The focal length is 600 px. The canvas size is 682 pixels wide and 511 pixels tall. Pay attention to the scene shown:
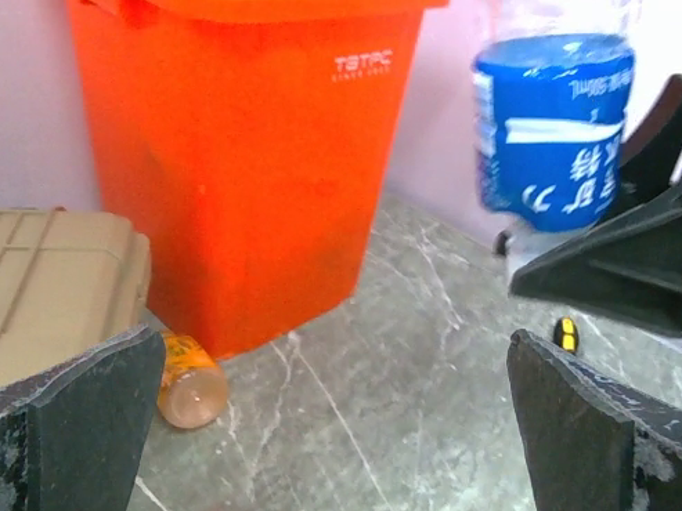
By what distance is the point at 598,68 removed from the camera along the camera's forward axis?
21.2cm

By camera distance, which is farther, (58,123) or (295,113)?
(58,123)

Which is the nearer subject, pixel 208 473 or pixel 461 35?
pixel 208 473

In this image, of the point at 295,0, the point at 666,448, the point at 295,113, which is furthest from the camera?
the point at 295,113

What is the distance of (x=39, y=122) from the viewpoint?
0.66 m

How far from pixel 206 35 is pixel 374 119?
21.4cm

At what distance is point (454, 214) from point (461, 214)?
0.01m

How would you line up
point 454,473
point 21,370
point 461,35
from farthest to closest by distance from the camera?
point 461,35 → point 454,473 → point 21,370

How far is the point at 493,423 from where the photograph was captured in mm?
620

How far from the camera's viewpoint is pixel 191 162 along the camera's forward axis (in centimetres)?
51.2

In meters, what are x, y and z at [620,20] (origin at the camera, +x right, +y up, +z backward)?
(0.105, 0.088, -0.221)

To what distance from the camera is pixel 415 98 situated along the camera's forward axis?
38.50 inches

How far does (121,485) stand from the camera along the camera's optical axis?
0.12 metres

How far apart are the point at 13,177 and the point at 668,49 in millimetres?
769

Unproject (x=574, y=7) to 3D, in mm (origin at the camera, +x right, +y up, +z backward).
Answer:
(86, 91, -218)

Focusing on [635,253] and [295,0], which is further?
[295,0]

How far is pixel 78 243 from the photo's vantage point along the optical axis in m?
0.43

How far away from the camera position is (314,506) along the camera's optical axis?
51.6 cm

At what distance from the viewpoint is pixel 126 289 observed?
0.43m

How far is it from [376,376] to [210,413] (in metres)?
0.19

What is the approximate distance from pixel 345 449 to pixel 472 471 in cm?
12.5

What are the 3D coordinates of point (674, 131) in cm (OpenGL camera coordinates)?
(15.9, 5.9, -28.0)

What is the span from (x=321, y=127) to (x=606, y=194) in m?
0.35
